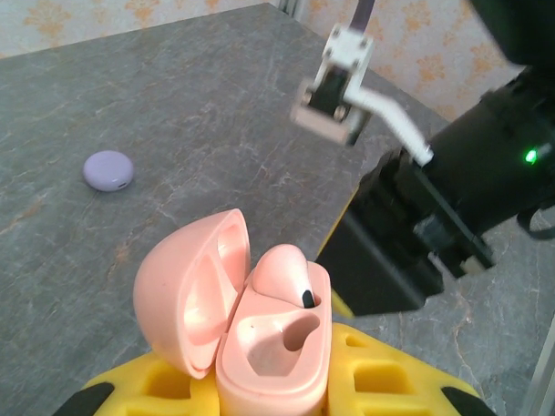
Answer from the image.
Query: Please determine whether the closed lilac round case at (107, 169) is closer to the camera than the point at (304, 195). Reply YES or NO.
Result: YES.
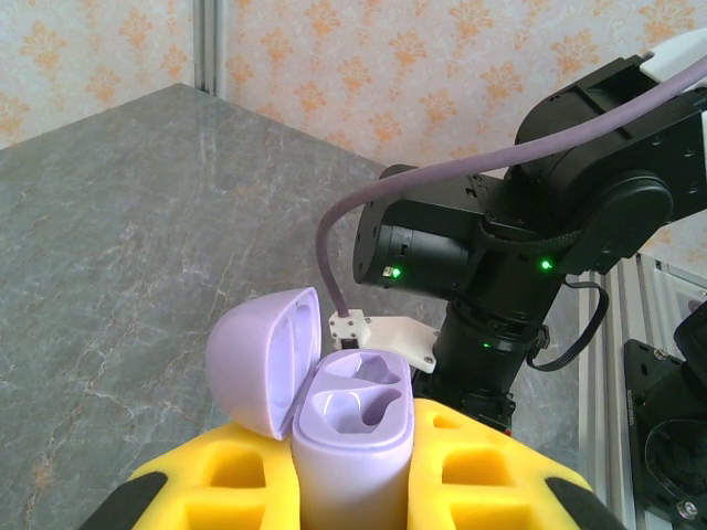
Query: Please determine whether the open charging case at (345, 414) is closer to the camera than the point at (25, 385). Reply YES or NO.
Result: YES.
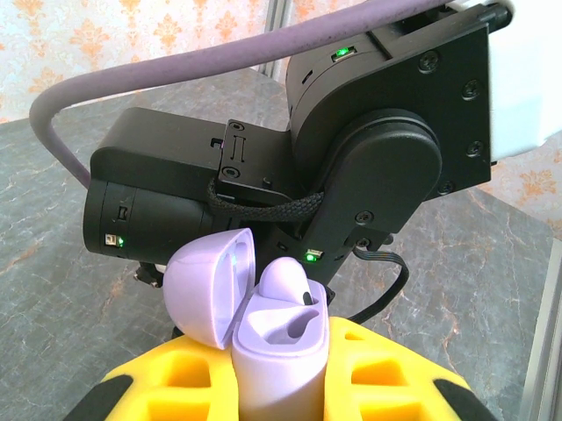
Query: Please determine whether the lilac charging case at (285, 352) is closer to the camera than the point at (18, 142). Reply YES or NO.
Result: YES.
